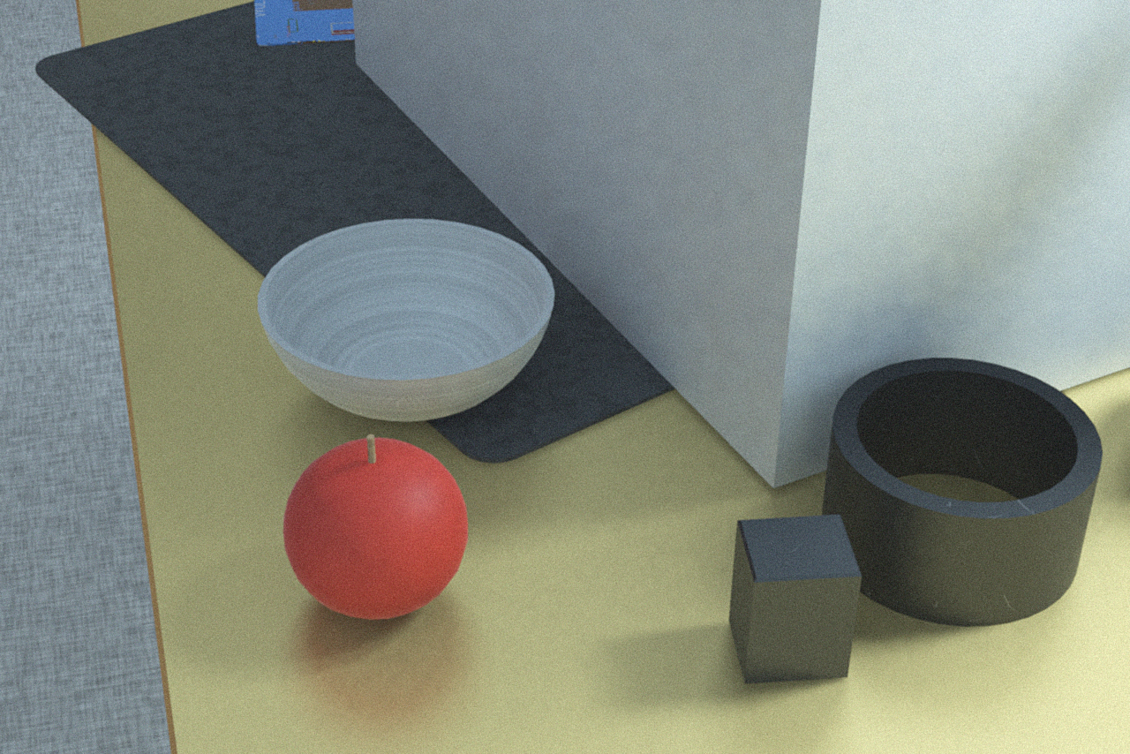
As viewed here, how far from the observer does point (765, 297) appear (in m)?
0.66

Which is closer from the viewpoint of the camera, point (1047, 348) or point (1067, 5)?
point (1067, 5)

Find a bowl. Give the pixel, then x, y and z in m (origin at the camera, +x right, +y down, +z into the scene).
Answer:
(406, 316), at (-0.066, -0.025, 0.773)

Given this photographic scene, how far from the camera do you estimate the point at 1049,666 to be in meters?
0.62

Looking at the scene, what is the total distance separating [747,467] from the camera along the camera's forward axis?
0.71 m

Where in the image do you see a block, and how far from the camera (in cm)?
(794, 599), 59.4 cm

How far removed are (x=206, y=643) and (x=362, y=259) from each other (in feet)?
0.66

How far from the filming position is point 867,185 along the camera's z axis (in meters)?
0.64

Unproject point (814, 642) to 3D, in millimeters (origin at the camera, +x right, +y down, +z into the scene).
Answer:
(81, 86, 606)

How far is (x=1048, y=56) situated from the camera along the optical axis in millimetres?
645

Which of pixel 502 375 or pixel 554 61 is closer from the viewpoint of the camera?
pixel 502 375

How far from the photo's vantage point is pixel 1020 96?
2.128ft

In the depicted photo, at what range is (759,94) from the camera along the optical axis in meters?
0.63

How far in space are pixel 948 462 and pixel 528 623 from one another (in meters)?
0.18

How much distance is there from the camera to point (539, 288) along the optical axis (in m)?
0.74

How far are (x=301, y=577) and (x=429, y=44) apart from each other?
0.35 metres

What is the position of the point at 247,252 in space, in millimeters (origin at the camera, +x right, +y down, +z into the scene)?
(-141, -55, 827)

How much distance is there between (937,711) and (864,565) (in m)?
0.06

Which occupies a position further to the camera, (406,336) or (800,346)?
(406,336)
